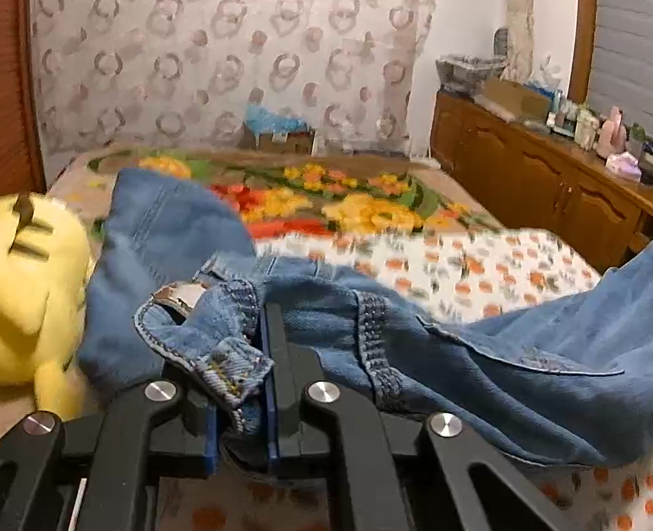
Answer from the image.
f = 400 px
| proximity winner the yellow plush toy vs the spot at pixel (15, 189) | yellow plush toy |
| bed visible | Yes |
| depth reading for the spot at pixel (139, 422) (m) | 0.066 |
